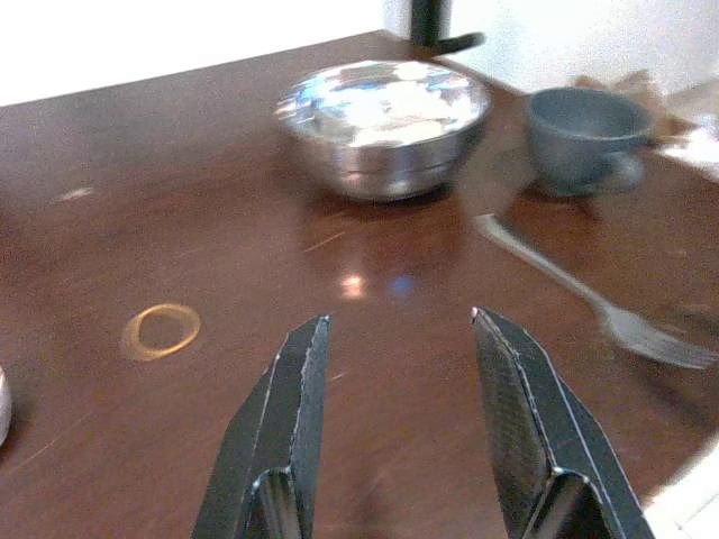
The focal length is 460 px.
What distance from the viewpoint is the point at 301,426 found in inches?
2.90

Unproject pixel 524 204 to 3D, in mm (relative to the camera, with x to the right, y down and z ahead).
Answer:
(126, -50, 360)

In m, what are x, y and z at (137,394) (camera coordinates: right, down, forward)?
(-0.120, 0.067, 0.242)

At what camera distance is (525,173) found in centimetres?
39.3

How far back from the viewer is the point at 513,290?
11.56 inches

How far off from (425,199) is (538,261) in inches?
4.00

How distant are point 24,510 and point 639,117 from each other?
0.443 m

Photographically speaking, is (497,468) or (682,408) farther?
(682,408)

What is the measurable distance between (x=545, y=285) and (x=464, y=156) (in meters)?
0.118

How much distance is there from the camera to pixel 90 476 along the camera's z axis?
0.210 metres

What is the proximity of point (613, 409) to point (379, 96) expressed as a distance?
307 millimetres

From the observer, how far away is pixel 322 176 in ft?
1.157

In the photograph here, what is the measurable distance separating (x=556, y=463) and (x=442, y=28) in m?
0.977

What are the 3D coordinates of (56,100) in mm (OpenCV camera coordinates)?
(-371, -203, 550)

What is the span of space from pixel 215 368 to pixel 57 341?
0.331 ft

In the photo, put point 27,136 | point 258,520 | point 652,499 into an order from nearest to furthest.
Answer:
point 258,520
point 652,499
point 27,136

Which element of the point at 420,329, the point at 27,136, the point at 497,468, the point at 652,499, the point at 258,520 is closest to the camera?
the point at 258,520

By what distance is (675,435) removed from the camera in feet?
0.713

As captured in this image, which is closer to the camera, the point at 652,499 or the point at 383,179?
the point at 652,499

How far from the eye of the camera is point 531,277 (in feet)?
0.988

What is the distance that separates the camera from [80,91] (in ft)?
1.862

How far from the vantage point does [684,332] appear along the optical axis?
0.857 ft

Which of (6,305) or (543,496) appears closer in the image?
(543,496)
